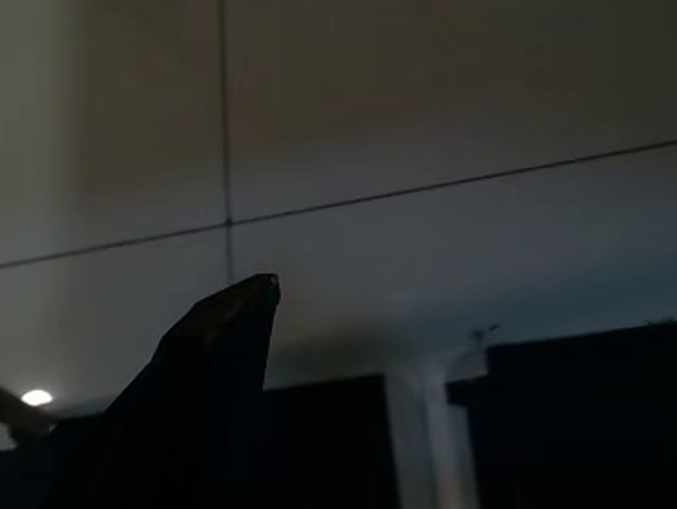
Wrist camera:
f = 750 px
### How far away from the viewer does the point at (307, 103) sit? [m]
~0.768 meters

### Between the point at (415, 318) and the point at (77, 294), what's closest to the camera?
The point at (415, 318)

### Report the depth value at the point at (542, 332). [m]
~0.617 meters

### How far does the camera sit from the point at (406, 44)? [m]
~0.759 meters

### i need the depth for the point at (210, 92)
[m]
~0.801 meters

### How far away does the point at (416, 93) sit from the point where this was shot? [m]
~0.740 meters

